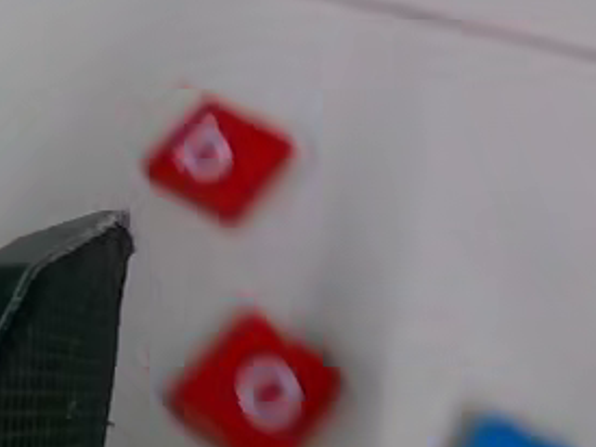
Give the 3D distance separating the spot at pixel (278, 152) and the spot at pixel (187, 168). 1 inch
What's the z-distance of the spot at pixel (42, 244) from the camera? 3 inches
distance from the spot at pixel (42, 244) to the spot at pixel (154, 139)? 7 inches
